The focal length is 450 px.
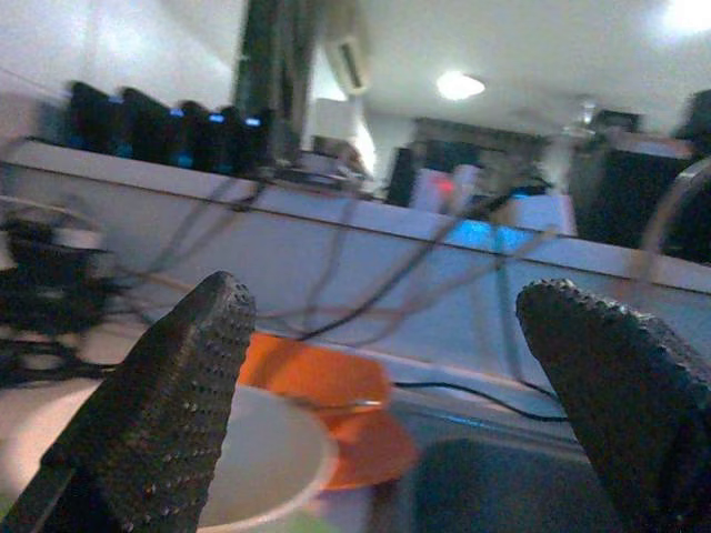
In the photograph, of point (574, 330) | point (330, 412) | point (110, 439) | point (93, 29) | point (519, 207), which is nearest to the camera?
point (110, 439)

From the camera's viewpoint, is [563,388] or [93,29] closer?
[563,388]

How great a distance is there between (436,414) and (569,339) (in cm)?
47.5

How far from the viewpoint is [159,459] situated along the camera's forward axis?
2.39 inches

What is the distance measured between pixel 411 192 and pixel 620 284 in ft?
0.96

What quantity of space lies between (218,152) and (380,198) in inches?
10.31

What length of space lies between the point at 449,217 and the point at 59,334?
49.9cm

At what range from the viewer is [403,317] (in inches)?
23.19

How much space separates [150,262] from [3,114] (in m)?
0.32

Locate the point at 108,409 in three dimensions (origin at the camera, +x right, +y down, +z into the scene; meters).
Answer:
(-0.033, 0.018, 0.059)

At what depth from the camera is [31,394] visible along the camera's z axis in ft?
1.34

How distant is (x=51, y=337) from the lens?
53.1 cm

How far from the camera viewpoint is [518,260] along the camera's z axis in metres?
0.56

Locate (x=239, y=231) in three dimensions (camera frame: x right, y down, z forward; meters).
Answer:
(-0.158, -0.056, 0.609)

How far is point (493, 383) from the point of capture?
0.58 m

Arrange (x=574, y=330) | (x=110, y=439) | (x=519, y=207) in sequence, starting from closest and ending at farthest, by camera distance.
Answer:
(x=110, y=439)
(x=574, y=330)
(x=519, y=207)

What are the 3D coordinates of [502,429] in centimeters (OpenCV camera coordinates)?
(17.6, 18.6, 52.7)

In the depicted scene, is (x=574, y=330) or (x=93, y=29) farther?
(x=93, y=29)

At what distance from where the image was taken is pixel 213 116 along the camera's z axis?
2.239ft

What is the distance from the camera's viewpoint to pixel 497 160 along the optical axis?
2.024 ft

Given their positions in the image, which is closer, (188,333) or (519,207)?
(188,333)

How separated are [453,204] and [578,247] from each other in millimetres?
162

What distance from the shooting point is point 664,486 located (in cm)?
6.0
